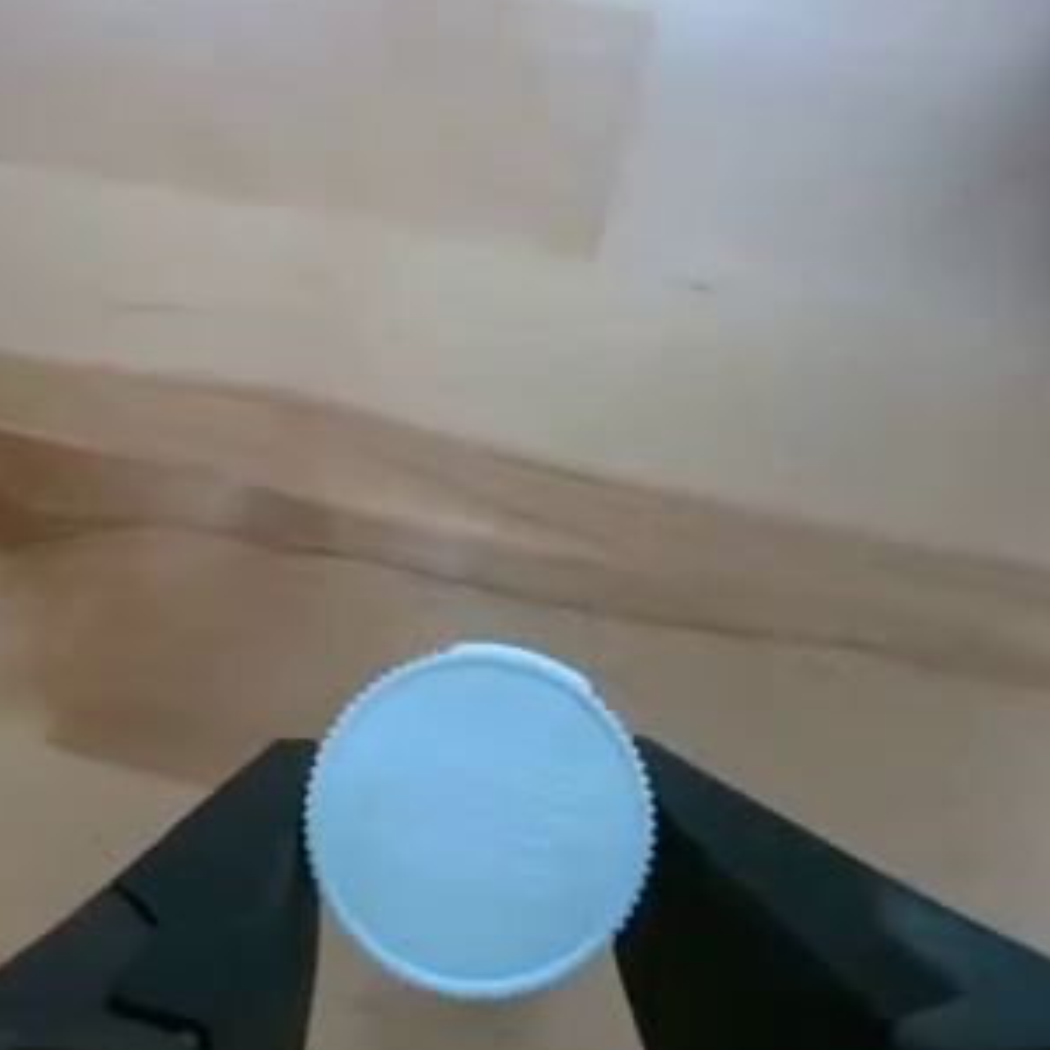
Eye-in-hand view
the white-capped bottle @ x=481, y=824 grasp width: 27 mm.
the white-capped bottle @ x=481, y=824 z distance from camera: 89 mm.
